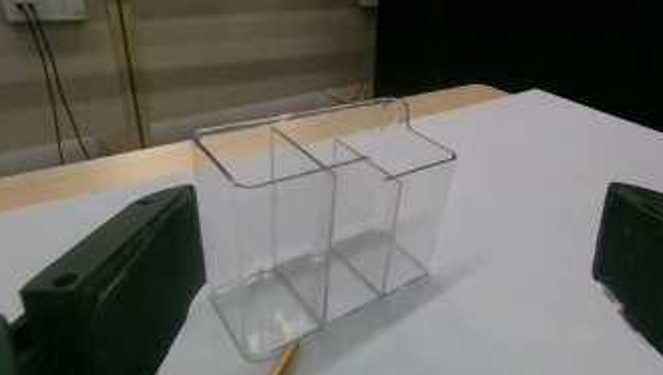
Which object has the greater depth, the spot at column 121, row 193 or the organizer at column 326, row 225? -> The spot at column 121, row 193
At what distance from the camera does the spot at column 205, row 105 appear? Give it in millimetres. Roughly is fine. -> Around 1585mm
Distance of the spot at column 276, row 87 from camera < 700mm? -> Nope
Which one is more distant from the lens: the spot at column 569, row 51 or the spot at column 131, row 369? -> The spot at column 569, row 51
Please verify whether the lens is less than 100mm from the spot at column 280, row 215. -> Nope
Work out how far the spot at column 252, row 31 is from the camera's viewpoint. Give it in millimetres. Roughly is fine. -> Around 1566mm
